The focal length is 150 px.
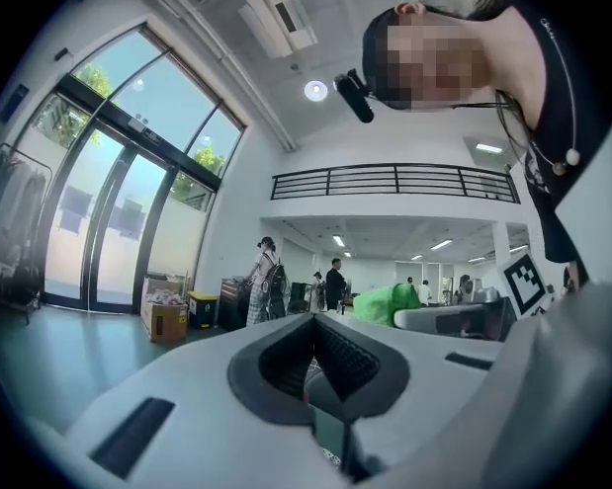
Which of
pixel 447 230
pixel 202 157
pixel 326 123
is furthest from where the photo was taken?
pixel 326 123

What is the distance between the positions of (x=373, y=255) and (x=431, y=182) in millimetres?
4187

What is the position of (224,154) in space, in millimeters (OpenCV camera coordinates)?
(-1745, -1917, 2677)

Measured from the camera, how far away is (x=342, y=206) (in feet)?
9.066

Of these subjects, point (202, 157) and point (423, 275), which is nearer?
point (202, 157)

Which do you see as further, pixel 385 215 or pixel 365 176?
pixel 365 176

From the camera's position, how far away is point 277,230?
13.675 ft

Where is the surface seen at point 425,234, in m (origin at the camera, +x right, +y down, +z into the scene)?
(3.099, -0.245, 3.234)

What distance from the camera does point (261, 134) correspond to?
315.5 cm

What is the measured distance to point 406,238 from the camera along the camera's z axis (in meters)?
3.770

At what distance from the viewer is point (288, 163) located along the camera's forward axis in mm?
3819

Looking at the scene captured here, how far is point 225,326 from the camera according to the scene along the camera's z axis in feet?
6.740

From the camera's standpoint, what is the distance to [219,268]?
2.570 meters

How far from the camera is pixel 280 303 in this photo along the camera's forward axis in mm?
1958

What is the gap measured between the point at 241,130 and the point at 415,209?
163.72 inches

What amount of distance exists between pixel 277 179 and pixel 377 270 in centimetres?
514.5

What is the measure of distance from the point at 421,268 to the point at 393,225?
12.101ft

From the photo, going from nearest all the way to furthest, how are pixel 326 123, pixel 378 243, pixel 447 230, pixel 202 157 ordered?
pixel 202 157
pixel 447 230
pixel 326 123
pixel 378 243

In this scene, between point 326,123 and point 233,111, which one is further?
point 326,123

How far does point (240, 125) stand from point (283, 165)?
4.974ft

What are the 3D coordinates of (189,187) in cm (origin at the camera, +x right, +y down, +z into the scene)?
(-205.5, -99.7, 214.3)

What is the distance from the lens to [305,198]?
3.146 metres

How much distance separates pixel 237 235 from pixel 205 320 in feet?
5.574
